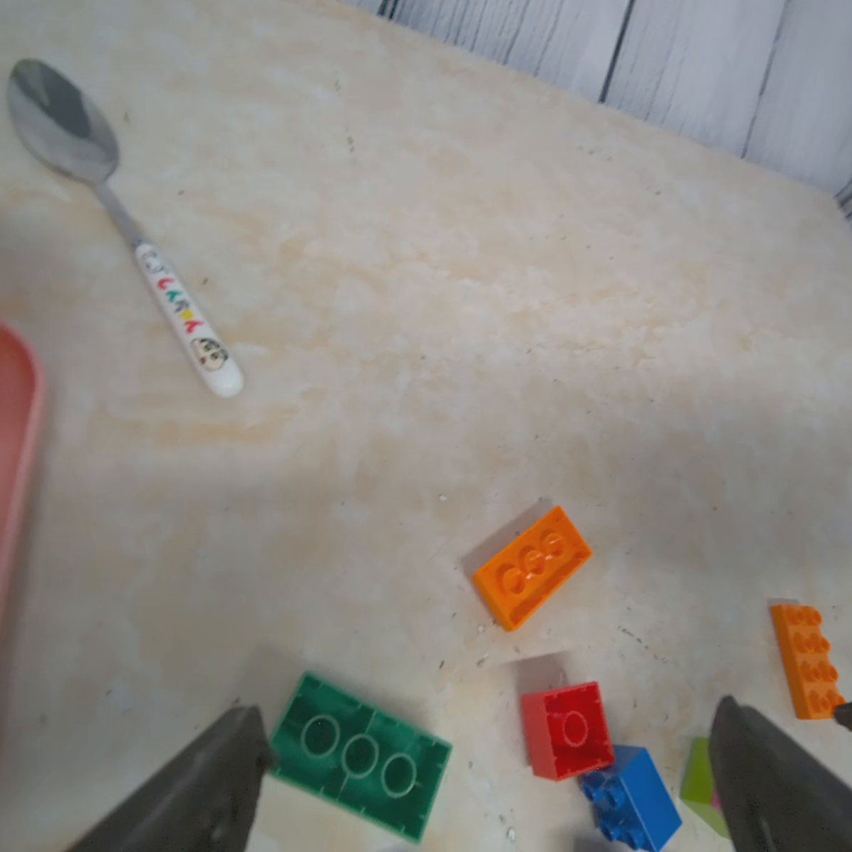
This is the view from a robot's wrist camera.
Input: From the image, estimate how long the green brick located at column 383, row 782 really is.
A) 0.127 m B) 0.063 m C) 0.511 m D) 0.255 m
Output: B)
